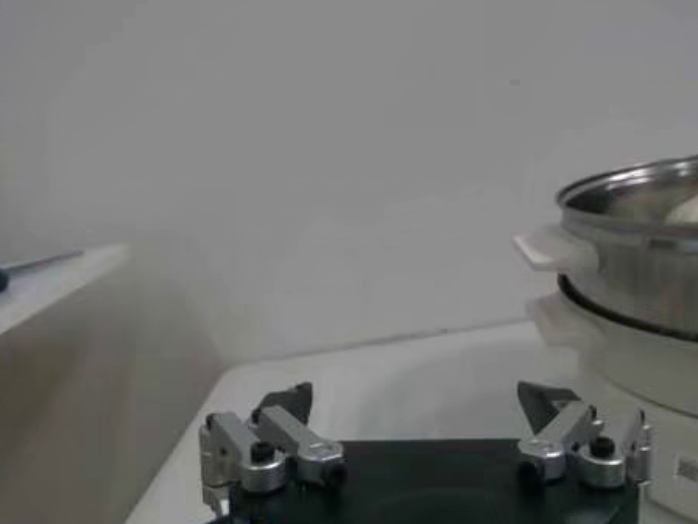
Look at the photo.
Please compare pixel column 24, row 328 and pixel column 370, row 25 and say which is nearer to the camera.
(A) pixel column 24, row 328 (B) pixel column 370, row 25
(B) pixel column 370, row 25
Estimate the true distance between pixel column 370, row 25 and pixel column 418, row 136.
(A) 14.4 cm (B) 21.2 cm (C) 45.6 cm (D) 31.1 cm
(A) 14.4 cm
Tell me the distance from the viewpoint to pixel column 292, row 58.
(A) 28.1 cm (B) 64.2 cm (C) 97.1 cm (D) 42.5 cm
(B) 64.2 cm
Not the pixel distance, the real one: how far is pixel column 292, row 58 from pixel column 281, row 41?
(A) 4.2 cm (B) 2.3 cm
(B) 2.3 cm
Give me the direct distance from pixel column 337, row 400 to pixel column 24, row 328.
(A) 89.9 cm (B) 48.0 cm
(B) 48.0 cm
